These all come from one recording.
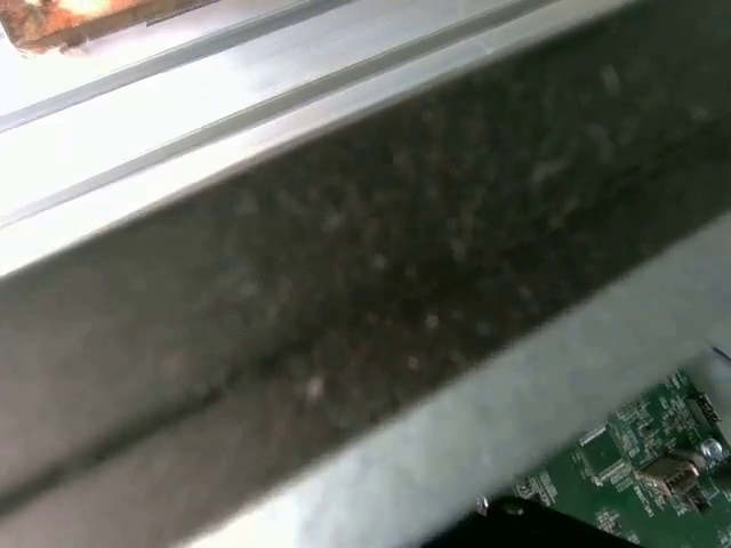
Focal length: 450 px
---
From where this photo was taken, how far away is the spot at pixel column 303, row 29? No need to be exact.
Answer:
about 209 millimeters
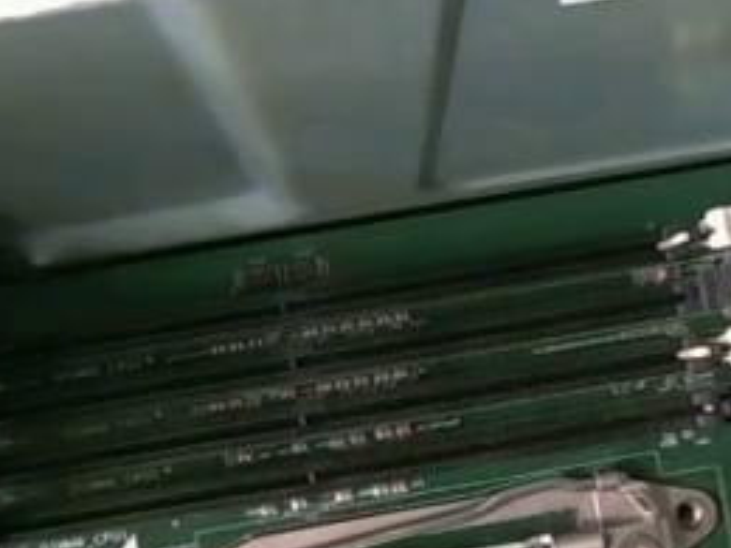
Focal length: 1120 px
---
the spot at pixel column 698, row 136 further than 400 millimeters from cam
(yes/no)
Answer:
no
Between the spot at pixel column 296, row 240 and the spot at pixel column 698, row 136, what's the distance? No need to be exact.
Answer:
about 74 millimeters
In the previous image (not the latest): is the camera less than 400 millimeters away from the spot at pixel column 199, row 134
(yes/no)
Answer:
yes
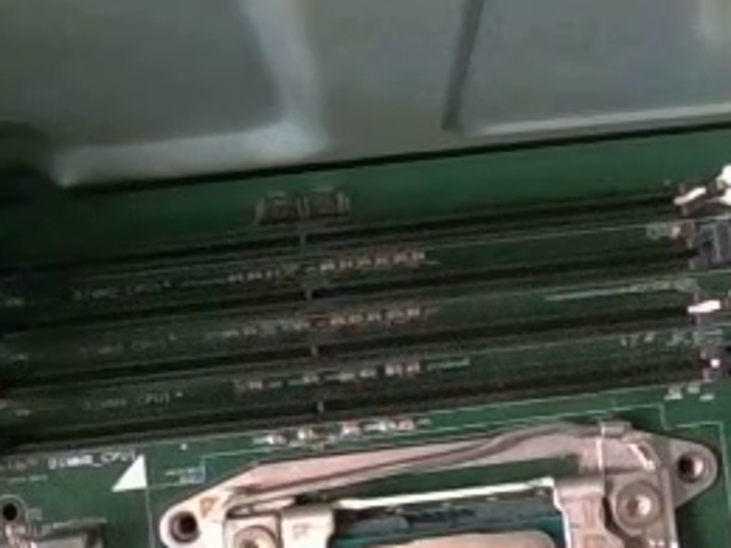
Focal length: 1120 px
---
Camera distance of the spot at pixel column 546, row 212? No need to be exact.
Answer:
about 205 millimeters
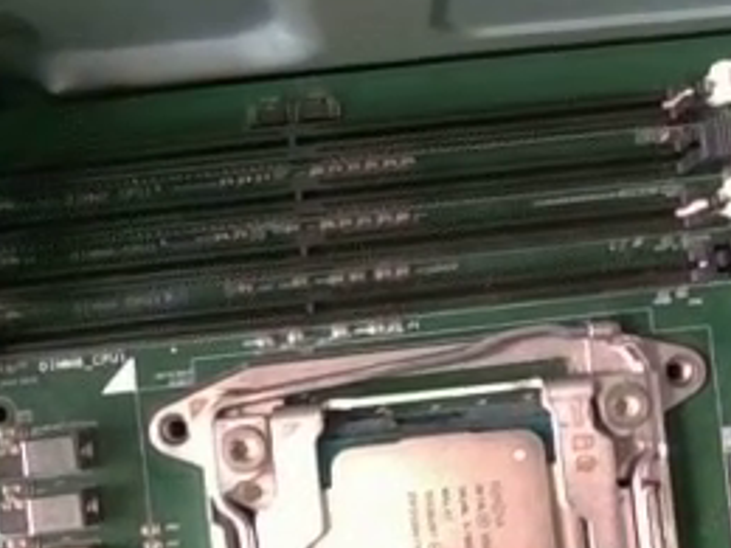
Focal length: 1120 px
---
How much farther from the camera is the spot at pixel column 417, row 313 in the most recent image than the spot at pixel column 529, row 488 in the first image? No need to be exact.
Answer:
37 millimeters
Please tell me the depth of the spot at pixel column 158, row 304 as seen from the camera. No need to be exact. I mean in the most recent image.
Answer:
about 208 millimeters
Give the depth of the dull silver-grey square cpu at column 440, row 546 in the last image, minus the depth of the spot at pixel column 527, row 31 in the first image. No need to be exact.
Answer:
-30 millimeters
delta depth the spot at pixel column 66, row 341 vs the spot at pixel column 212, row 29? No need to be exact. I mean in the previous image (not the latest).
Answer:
about 62 millimeters
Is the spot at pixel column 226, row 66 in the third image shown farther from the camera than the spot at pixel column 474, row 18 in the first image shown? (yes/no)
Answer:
no
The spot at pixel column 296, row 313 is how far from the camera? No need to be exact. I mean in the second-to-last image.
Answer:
about 206 millimeters
